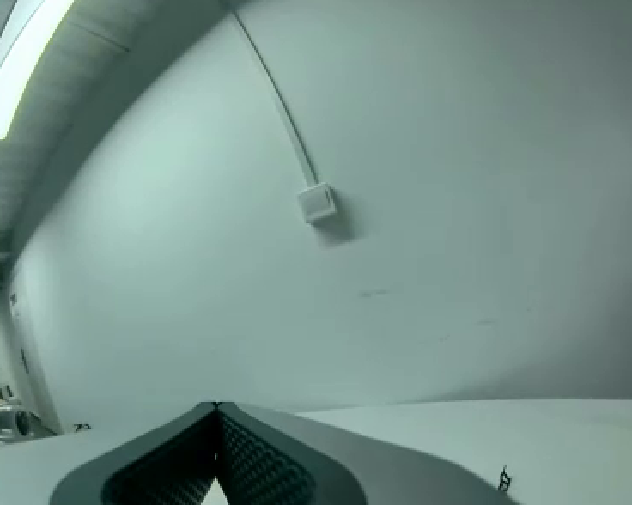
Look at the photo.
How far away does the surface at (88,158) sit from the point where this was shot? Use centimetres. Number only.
103.9
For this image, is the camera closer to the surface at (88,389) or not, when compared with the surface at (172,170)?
no
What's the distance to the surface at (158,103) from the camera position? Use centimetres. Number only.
87.0
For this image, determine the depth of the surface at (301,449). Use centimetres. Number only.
6.9
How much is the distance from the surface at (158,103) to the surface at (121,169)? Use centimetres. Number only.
35.3
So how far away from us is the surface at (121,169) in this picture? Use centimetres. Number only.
94.7
